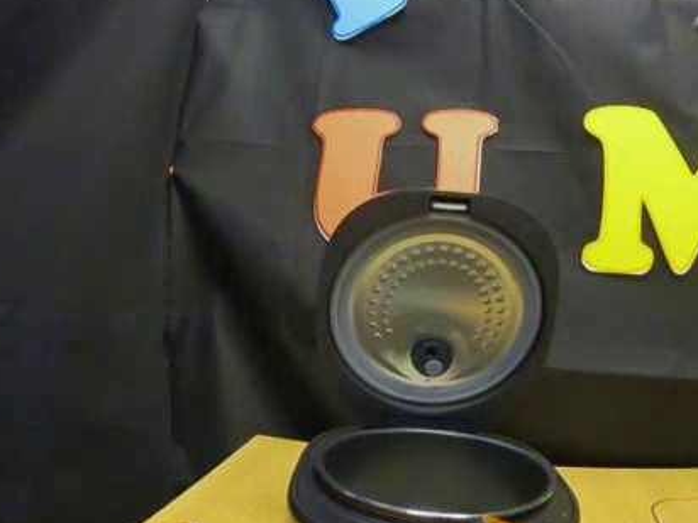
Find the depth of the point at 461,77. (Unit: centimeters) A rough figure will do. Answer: About 86 centimeters
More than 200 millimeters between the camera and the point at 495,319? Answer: Yes
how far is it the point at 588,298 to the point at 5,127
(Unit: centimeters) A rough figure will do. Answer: About 96 centimeters
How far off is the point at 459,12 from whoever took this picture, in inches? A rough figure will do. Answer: About 35 inches
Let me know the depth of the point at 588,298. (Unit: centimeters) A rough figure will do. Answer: About 73 centimeters
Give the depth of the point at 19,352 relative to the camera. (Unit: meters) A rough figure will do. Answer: About 0.73 meters
